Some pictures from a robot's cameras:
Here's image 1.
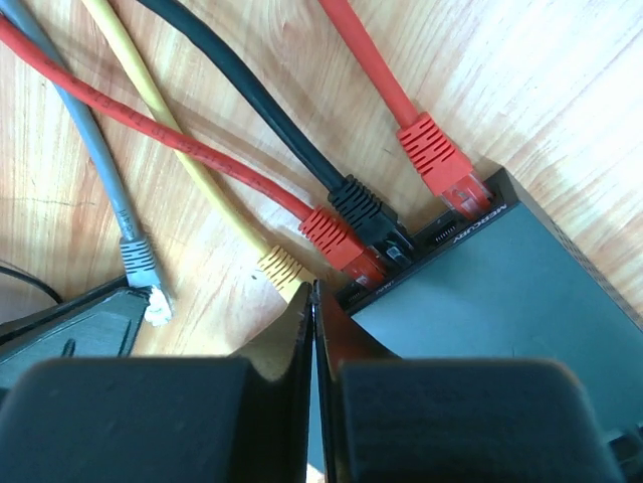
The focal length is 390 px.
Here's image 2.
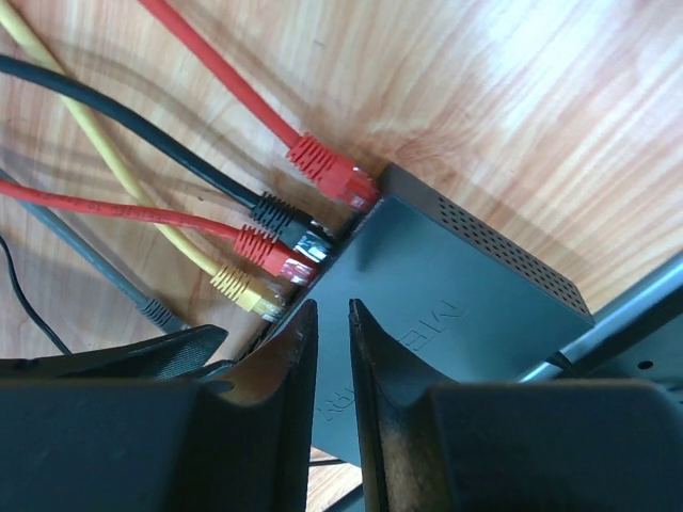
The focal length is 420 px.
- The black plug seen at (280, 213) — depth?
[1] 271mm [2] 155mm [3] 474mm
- 2
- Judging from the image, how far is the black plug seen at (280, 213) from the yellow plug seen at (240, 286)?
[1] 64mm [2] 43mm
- 2
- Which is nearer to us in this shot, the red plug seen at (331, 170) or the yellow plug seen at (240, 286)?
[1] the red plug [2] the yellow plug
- 1
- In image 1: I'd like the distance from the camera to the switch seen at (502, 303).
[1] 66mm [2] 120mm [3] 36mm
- 2
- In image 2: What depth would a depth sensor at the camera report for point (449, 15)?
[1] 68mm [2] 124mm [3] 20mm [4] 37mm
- 2
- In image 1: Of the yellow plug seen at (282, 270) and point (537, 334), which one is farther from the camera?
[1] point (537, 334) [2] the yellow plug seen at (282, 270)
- 2
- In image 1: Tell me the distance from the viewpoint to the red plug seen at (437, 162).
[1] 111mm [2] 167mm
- 1
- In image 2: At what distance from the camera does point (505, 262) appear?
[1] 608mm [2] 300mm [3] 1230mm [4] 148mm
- 4
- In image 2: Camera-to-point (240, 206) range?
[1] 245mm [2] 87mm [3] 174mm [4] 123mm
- 3
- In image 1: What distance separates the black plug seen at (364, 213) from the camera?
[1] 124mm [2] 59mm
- 1
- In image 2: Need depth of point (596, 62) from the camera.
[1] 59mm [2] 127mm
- 2
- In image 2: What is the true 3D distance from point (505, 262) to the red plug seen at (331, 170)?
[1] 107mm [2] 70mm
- 2
